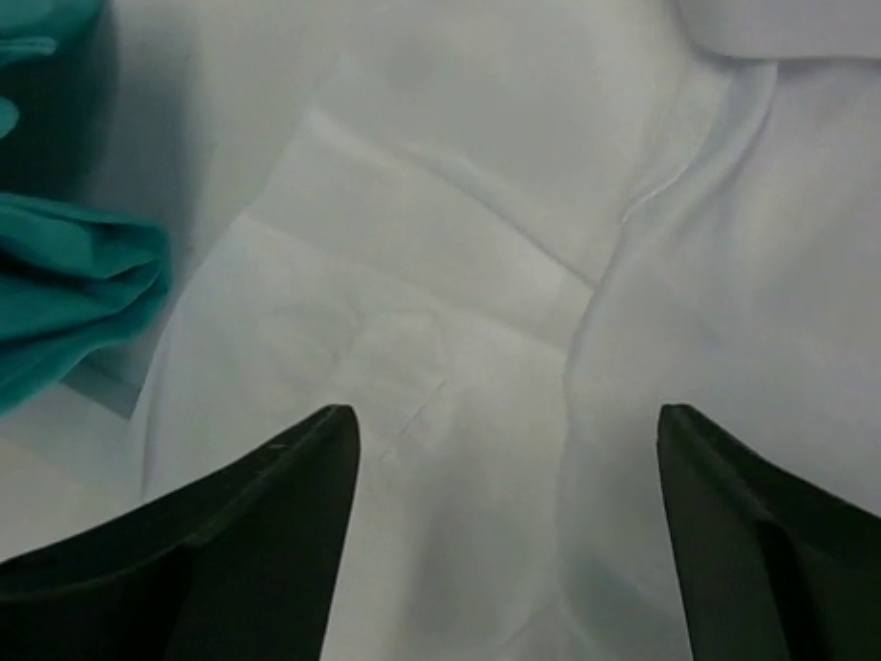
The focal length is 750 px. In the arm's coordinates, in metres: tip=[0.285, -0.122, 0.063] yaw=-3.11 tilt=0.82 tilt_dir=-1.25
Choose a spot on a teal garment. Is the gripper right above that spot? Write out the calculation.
Teal garment: pixel (12, 271)
Where the gripper would land: (582, 369)
Error right in the image ≈ -0.147 m
Error up in the image ≈ 0.031 m
Image right, in the arm's axes = (cos(yaw), sin(yaw)) = (cos(-3.11), sin(-3.11)) = (-1.000, -0.032)
Image up, in the arm's axes = (-sin(yaw), cos(yaw)) = (0.032, -1.000)
Move = error right × image right + error up × image up = -0.147 × (-1.000, -0.032) + 0.031 × (0.032, -1.000) = (0.148, -0.026) m
Goal = tip + move = (0.285, -0.122) + (0.148, -0.026) = (0.433, -0.148) m
Distance to move = √(0.148² + (-0.026)²) = 0.150 m
Lined up (within 0.02 m)? 0.150 ≥ 0.02, so no
